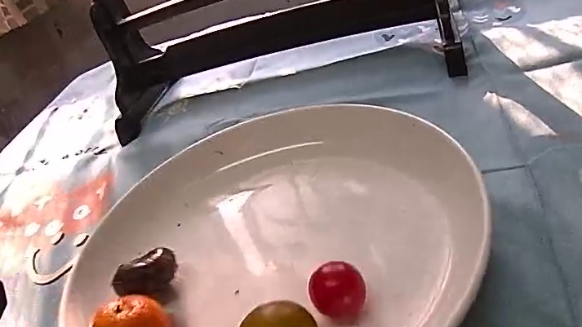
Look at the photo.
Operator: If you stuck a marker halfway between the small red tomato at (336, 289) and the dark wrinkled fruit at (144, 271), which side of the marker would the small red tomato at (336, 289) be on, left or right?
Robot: right
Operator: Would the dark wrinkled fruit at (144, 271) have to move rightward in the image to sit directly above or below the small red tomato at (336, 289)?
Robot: yes
